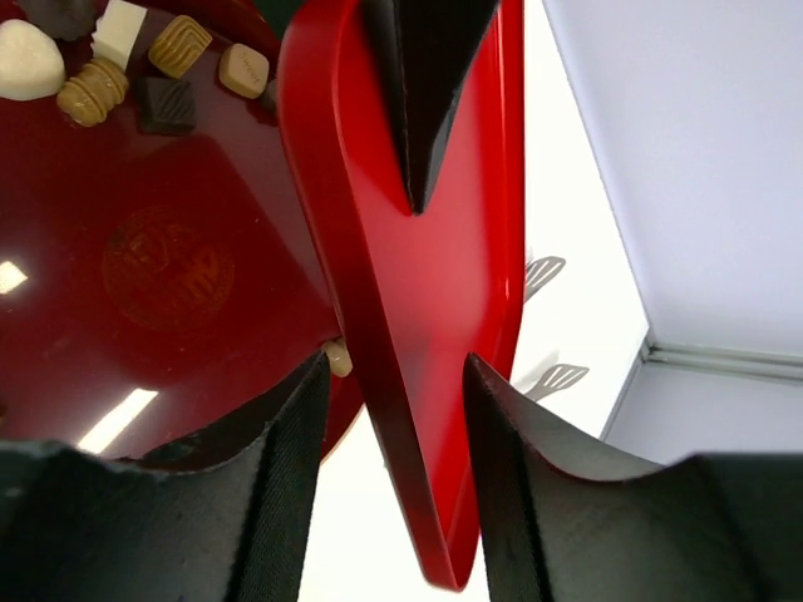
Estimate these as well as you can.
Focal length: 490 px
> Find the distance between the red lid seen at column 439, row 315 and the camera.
17.2 cm
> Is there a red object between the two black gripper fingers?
Yes, a red object is positioned between the gripper fingers.
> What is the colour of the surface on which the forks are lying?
The forks are lying on a white surface.
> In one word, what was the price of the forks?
Unknown
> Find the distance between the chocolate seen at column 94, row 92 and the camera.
23.1 cm
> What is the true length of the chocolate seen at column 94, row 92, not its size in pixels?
3.4 cm
